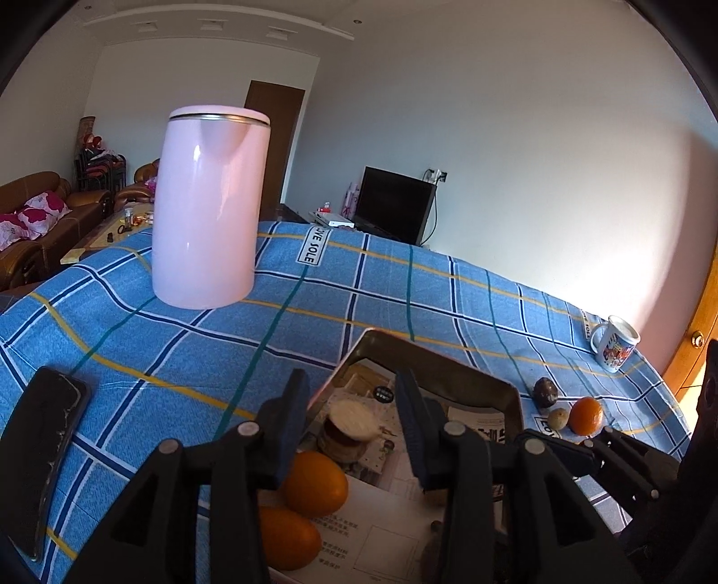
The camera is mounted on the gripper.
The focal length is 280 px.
how far away is the pink kettle from the camera in this shot
Roughly is fine. Write 'unknown' for anything that's not in the picture.
Answer: 10 inches
Quick one: depth of pixel x=283, y=180? Roughly is fine.
Answer: 160 inches
How far from the camera would you say pixel x=198, y=152 is? Roughly is fine.
Answer: 8 inches
Which of these is closer to the viewer: pixel x=501, y=390 or the blue plaid tablecloth at x=313, y=306? Write 'unknown' for anything that's not in the picture.
Answer: pixel x=501, y=390
